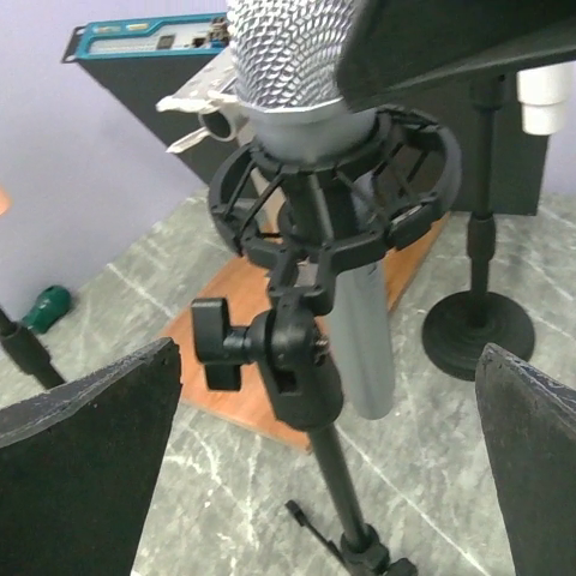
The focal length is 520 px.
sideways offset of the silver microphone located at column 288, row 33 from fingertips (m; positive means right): -0.012
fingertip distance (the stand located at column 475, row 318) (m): 0.370
